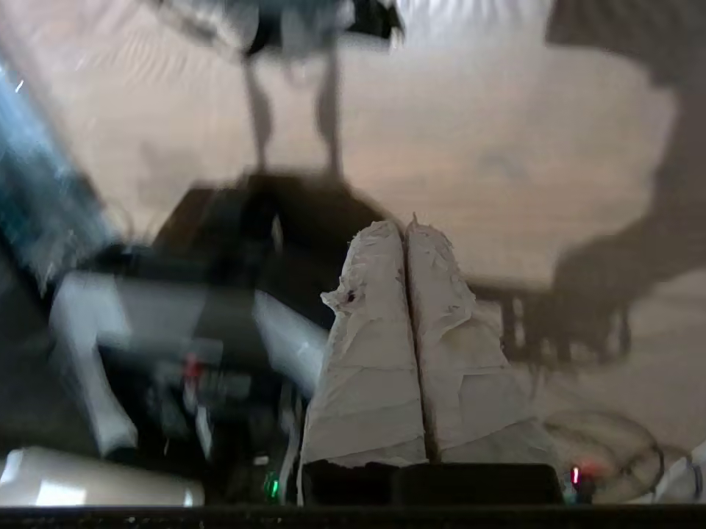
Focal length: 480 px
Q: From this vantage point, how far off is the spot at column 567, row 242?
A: 63.2 centimetres, roughly.
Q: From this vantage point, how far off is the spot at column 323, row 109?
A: 59.8 centimetres, roughly.
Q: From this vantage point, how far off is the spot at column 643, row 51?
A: 46.9 centimetres, roughly.
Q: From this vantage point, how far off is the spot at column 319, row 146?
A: 63.2 centimetres, roughly.
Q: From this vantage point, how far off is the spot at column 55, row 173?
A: 74.6 centimetres, roughly.
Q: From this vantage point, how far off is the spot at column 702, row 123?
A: 49.8 centimetres, roughly.
